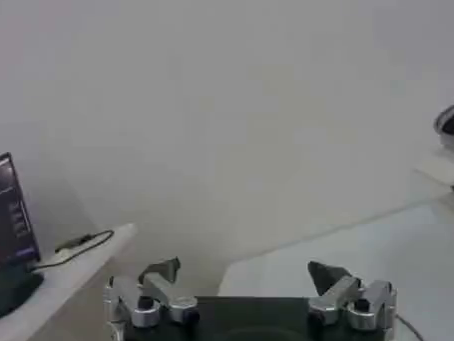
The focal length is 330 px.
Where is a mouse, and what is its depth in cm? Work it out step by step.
Position in the image: (7, 297)
Opposite edges: (7, 284), (18, 306)
Size in pixels = √((18 - 7)² + (306 - 284)²) = 25 px
True size ≈ 3.7 cm
Distance from the camera = focal length × true size / size in pixels = 330 × 3.7 / 25 = 48.8 cm
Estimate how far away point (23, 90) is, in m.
0.777
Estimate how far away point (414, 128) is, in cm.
64.3
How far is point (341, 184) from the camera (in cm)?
70.9
